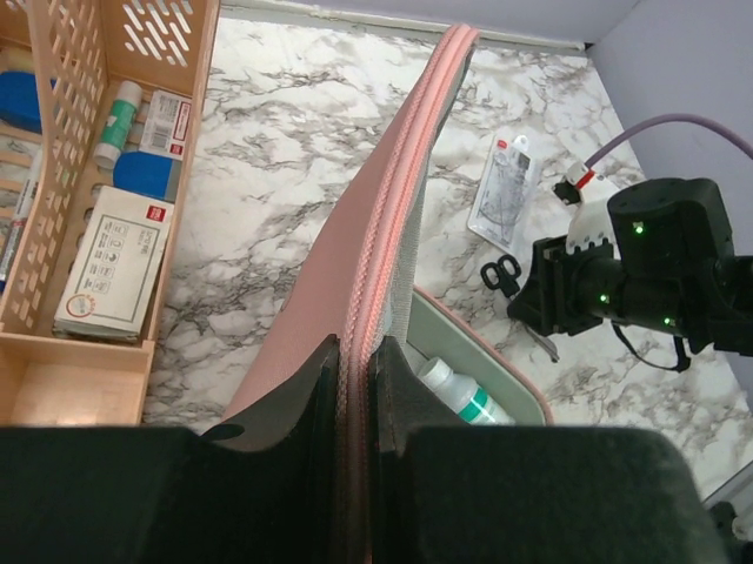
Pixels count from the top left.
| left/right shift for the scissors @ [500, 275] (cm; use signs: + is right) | 15 |
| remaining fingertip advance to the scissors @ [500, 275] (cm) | 29 |
